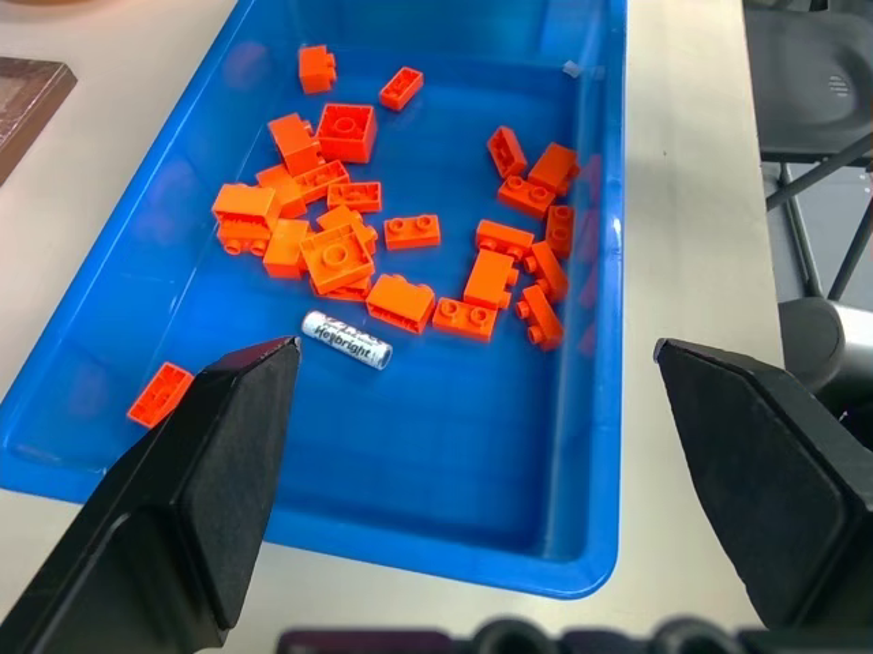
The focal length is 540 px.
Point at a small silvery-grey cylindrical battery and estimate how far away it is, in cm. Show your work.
Location: (362, 346)
Endpoints: (305, 318), (389, 360)
Apparent size = sqrt((389 - 305)**2 + (360 - 318)**2) = 94 px
Physical size ~ 4.6 cm
Distance = focal length * physical size / apparent size = 540 * 4.6 / 94 = 26.4 cm
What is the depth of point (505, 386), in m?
0.255
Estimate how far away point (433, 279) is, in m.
0.281
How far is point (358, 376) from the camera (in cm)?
25.9
